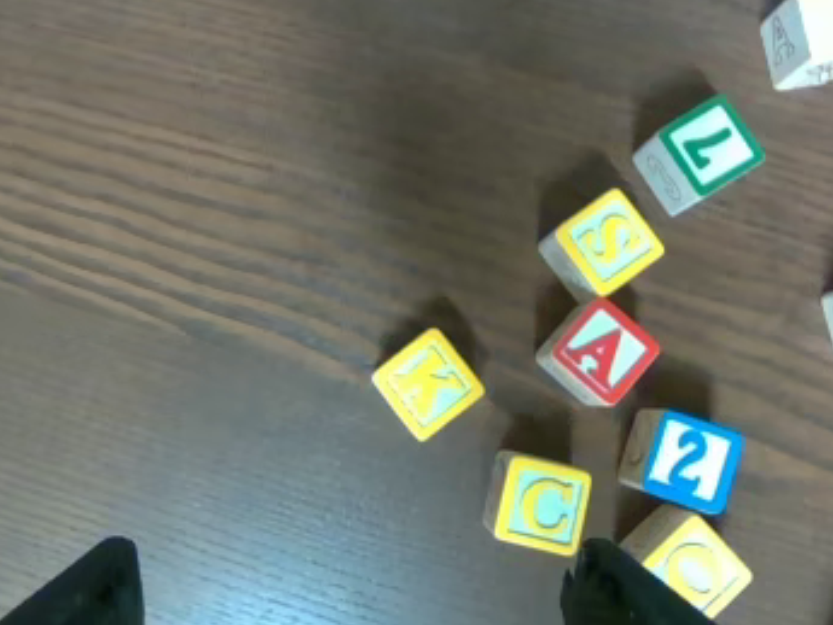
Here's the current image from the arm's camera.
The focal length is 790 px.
Taking leftward in the camera view as positive, is the sideways position of the block at (826, 37) minus that of the gripper positive or negative?
[A] negative
[B] positive
A

If I tell someone standing where the camera is to look left of the yellow cube at (542, 488) to find the block at (826, 37), is that correct advice?
[A] no
[B] yes
A

To look directly at the yellow cube at (542, 488), should a person facing the camera head-on turn right or left?
[A] left
[B] right
A

